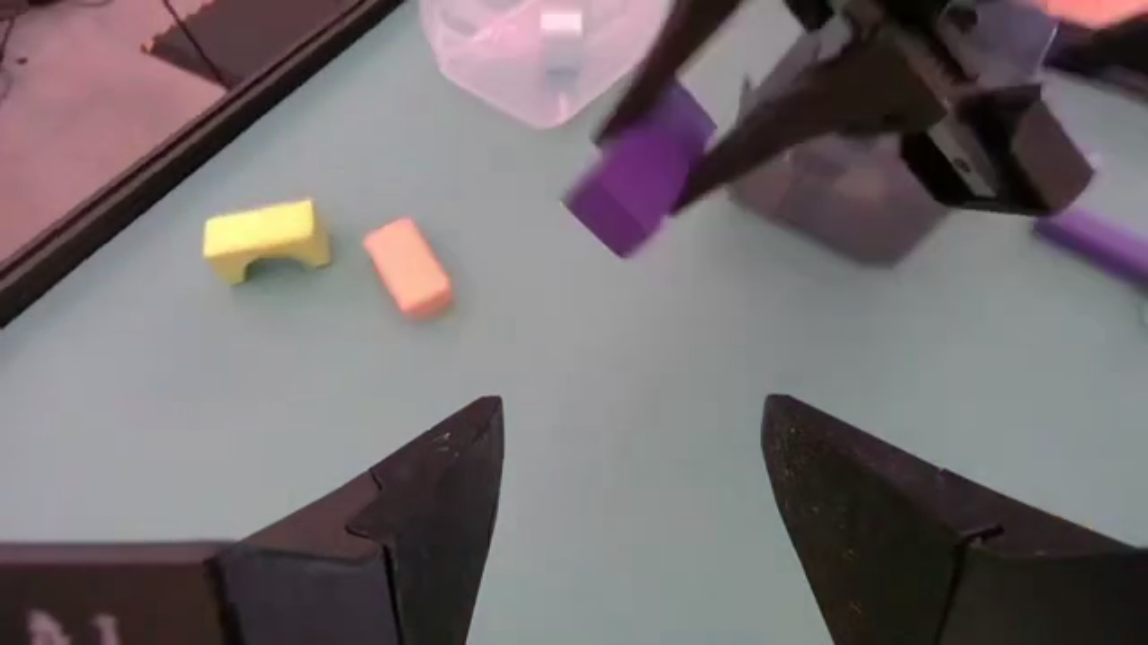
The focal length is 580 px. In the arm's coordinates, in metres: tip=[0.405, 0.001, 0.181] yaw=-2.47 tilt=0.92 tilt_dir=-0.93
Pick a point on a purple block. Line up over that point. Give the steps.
Purple block: at (1089, 235)
Where the gripper would land: (583, 587)
Offset right in the image ≈ 0.307 m
Offset up in the image ≈ 0.194 m
Image right, in the arm's axes = (cos(yaw), sin(yaw)) = (cos(-2.47), sin(-2.47)) = (-0.783, -0.622)
Image up, in the arm's axes = (-sin(yaw), cos(yaw)) = (0.622, -0.783)
Move = offset right × image right + offset up × image up = 0.307 × (-0.783, -0.622) + 0.194 × (0.622, -0.783) = (-0.120, -0.343) m
New position = tip + move = (0.405, 0.001) + (-0.120, -0.343) = (0.285, -0.342) m
Distance to move = √((-0.120)² + (-0.343)²) = 0.363 m
Already lined up (within 0.02 m)? 0.363 ≥ 0.02, so no
